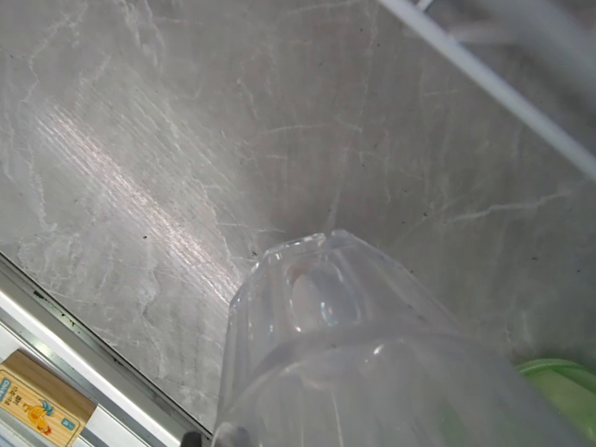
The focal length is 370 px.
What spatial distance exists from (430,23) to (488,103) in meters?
0.039

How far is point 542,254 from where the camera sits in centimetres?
19.1

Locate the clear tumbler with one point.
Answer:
(366, 378)

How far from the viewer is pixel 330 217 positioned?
0.180 m

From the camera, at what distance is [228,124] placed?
16.6cm

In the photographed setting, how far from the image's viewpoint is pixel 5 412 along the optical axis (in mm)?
199

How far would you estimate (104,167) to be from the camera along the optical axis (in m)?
0.167

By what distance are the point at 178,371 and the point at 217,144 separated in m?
0.121

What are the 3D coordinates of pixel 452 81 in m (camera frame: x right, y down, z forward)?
(0.061, -0.054, 0.169)

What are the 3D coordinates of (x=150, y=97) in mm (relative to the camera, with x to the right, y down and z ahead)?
(-68, -54, 161)

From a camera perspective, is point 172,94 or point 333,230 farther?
point 333,230

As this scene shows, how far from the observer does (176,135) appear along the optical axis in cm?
16.6

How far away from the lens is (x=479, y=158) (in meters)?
0.178

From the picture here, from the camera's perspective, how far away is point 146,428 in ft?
0.684

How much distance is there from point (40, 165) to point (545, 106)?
22.7cm

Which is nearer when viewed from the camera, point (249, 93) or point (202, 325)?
point (249, 93)

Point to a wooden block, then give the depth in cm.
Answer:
(41, 401), 18.4 cm

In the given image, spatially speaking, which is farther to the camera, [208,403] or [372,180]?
[208,403]

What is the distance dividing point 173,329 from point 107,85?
0.395 ft
